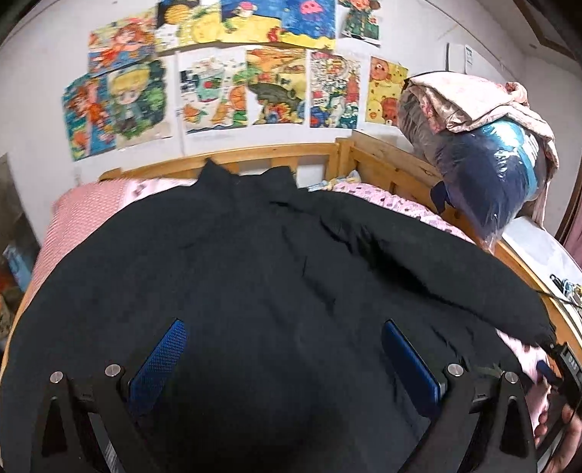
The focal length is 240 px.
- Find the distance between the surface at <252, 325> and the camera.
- Roughly 247 mm.
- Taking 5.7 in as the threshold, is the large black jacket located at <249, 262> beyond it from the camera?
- Yes.
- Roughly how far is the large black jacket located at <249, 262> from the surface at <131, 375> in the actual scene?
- Around 284 mm.
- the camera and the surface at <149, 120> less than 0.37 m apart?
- No.
